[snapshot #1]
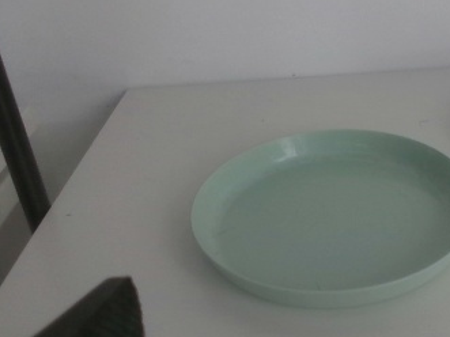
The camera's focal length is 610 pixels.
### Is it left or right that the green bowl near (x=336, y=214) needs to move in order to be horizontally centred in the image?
Left.

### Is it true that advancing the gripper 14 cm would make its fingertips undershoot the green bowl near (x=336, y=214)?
Yes.

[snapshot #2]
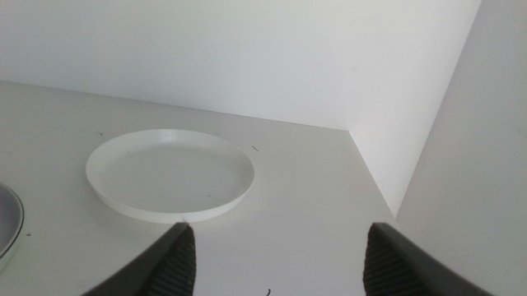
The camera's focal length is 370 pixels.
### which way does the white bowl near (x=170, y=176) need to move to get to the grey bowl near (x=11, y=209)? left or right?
Left.

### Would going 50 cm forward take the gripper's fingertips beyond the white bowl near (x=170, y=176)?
Yes.

